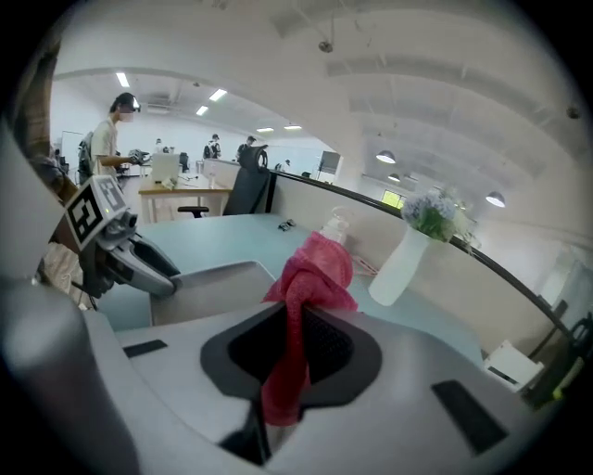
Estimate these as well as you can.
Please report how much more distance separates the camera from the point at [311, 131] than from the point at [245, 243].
268.4 cm
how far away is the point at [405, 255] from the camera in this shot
31.5 cm
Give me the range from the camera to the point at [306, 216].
73.9 cm
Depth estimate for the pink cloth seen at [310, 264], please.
10.5 cm
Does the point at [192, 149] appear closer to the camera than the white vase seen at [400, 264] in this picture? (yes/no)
no
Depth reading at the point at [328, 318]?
7.6 cm
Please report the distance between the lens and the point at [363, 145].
445.0 cm
